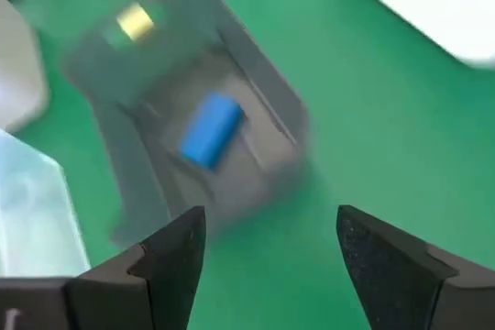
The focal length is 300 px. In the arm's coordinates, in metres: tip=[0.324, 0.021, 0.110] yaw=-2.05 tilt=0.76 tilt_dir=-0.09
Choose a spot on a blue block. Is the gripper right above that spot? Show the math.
Blue block: pixel (211, 130)
Going straight down, the gripper lands at: (312, 242)
Error right in the image ≈ -0.071 m
Error up in the image ≈ 0.089 m
Image right, in the arm's axes = (cos(yaw), sin(yaw)) = (cos(-2.05), sin(-2.05)) = (-0.461, -0.887)
Image up, in the arm's axes = (-sin(yaw), cos(yaw)) = (0.887, -0.461)
Move = error right × image right + error up × image up = -0.071 × (-0.461, -0.887) + 0.089 × (0.887, -0.461) = (0.112, 0.022) m
New position = tip + move = (0.324, 0.021) + (0.112, 0.022) = (0.436, 0.043) m
Distance to move = √(0.112² + 0.022²) = 0.114 m
Lined up (within 0.02 m)? 0.114 ≥ 0.02, so no
